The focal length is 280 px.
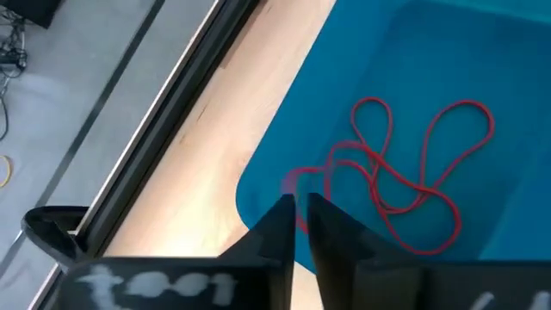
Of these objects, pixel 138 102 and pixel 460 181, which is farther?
pixel 138 102

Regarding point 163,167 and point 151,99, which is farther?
point 151,99

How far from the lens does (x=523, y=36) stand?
0.521 feet

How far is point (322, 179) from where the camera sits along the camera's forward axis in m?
0.184

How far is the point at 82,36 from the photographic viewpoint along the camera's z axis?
1802mm

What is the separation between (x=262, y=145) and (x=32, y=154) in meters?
2.285

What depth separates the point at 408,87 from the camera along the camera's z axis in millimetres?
177

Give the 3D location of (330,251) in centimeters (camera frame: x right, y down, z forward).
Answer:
(1.5, 2.6, 7.7)

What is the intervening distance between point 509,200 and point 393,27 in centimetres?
12.6

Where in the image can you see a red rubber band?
(413, 184)

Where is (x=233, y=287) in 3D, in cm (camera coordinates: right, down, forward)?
(-0.6, 1.7, 3.6)

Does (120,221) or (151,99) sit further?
(151,99)

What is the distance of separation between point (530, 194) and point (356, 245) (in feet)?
0.451

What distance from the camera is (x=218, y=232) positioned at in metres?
0.211

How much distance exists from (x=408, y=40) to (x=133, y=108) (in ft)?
5.258

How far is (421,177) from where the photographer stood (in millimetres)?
163

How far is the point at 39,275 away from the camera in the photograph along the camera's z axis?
5.146ft

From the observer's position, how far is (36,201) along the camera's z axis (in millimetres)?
1690
